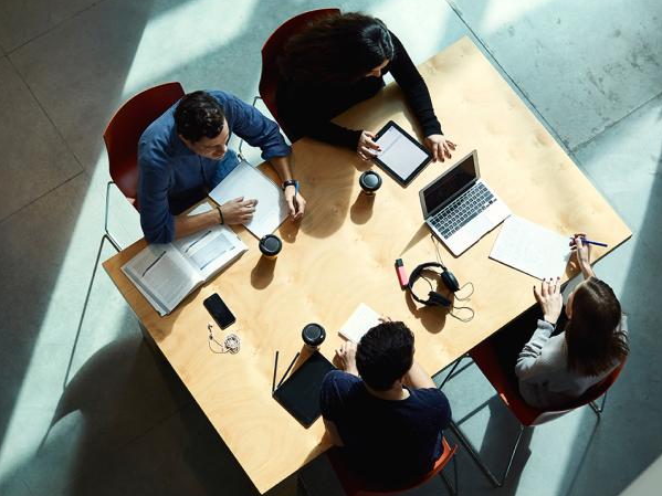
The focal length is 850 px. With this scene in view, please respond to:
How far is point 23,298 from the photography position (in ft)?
13.3

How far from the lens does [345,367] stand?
10.1 ft

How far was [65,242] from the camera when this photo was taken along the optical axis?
13.6 ft

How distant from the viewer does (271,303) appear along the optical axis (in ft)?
10.4

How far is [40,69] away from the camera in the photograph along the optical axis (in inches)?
176

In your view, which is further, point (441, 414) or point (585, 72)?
point (585, 72)

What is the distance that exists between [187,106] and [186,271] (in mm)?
608

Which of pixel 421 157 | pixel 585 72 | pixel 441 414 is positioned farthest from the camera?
pixel 585 72

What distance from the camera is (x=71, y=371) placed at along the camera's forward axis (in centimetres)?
393

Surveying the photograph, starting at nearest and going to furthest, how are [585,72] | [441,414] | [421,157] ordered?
[441,414] → [421,157] → [585,72]

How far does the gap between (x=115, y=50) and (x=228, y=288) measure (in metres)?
1.95

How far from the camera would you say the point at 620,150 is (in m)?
4.39

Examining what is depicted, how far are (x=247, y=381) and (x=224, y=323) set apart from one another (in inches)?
9.1

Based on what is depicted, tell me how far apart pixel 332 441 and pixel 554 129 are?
2275 mm

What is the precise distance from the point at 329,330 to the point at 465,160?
819mm

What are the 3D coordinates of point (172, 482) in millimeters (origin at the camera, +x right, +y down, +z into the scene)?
(-686, 1019, 3763)

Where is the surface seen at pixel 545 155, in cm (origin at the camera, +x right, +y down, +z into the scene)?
(86, -37, 338)

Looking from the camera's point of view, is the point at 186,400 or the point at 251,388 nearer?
the point at 251,388

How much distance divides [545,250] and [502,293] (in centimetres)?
25

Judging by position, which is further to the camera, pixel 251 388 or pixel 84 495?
pixel 84 495

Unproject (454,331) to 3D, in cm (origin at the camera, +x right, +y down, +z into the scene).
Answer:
(46, 31, 314)

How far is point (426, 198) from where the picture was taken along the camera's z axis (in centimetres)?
320

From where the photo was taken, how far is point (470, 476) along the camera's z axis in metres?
3.78
